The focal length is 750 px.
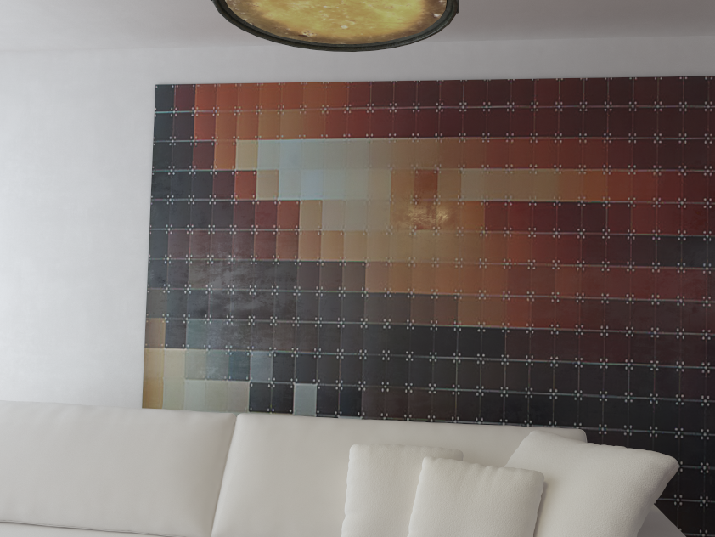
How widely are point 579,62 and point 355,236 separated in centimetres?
128

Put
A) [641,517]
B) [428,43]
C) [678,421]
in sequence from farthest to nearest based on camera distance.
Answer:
[428,43]
[678,421]
[641,517]

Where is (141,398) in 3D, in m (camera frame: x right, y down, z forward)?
(-1.05, 0.63, 3.64)

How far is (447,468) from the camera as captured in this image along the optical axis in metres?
2.36

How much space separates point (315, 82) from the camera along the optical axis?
3600 mm

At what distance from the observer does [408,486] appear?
7.96 ft

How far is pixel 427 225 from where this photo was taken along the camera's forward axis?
11.4 ft

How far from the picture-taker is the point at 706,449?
322 cm

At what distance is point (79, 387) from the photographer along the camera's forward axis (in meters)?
3.69

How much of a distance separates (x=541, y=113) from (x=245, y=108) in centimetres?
139

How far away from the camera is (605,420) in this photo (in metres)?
3.29

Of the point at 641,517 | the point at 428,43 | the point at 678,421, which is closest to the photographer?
the point at 641,517

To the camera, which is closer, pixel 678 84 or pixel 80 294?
pixel 678 84

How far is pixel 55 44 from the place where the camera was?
12.3 ft

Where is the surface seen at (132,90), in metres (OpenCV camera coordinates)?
(-1.11, -0.88, 3.75)

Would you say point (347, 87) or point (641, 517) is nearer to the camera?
point (641, 517)

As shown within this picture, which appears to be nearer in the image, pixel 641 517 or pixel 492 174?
pixel 641 517

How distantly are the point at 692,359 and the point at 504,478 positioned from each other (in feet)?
4.66

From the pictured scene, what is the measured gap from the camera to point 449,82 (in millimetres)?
3501

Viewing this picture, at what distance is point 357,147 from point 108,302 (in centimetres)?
143

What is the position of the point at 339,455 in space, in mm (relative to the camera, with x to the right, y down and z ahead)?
(-65, 669, 2685)

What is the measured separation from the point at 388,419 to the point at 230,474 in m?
0.94

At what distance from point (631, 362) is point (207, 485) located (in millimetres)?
1878
